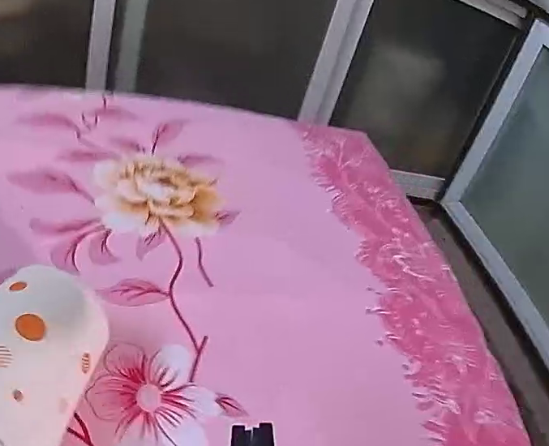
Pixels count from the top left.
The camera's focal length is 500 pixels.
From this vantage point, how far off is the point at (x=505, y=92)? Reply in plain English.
Somewhere near 1.136 m.
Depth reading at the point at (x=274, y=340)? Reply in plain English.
0.257 m or so.
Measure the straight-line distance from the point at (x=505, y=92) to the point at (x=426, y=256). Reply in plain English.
I get 0.967 m.
